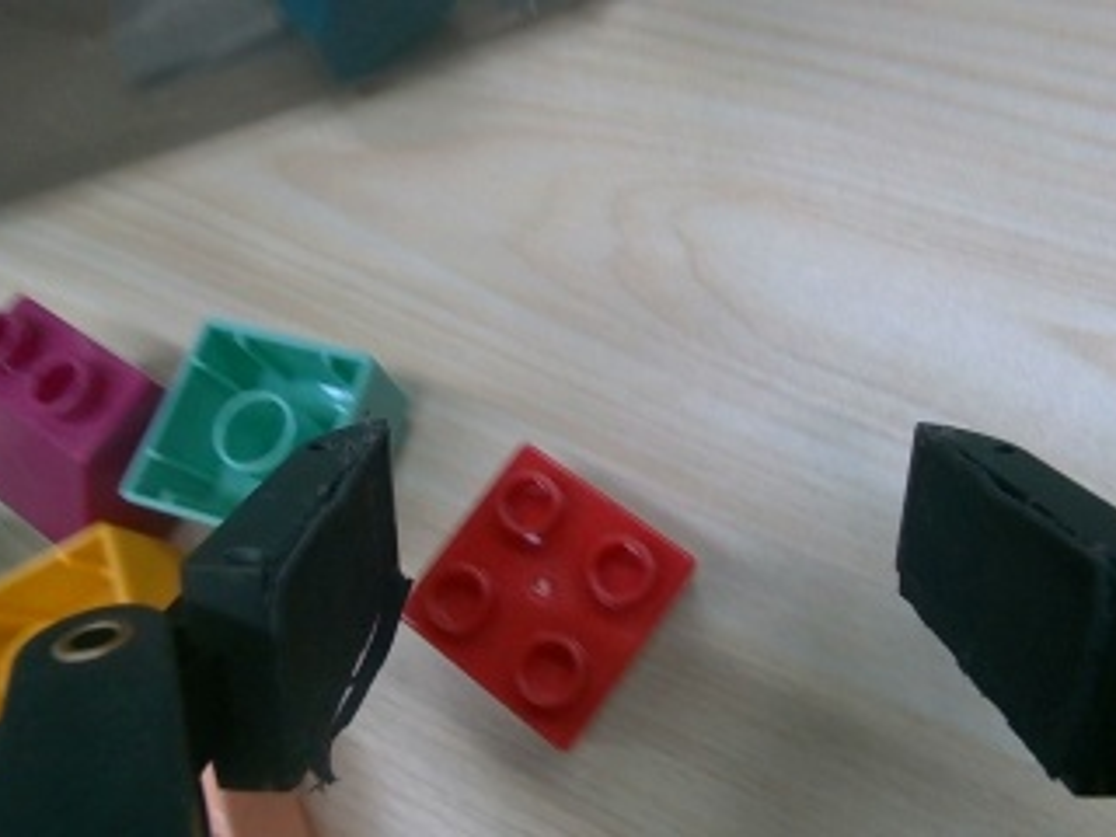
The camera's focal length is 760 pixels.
Cropping slivers off the image's upper edge, which object is lost sooner, the red brick seen at (549, 591) or the teal brick seen at (252, 423)?
Answer:
The teal brick
If a person described the magenta brick seen at (29, 409) as being to the left of the red brick seen at (549, 591) here, did they make an error?
Answer:
No
Does moving the red brick seen at (549, 591) a short way to the right in the image take it farther from the magenta brick seen at (29, 409)?
Answer:
Yes
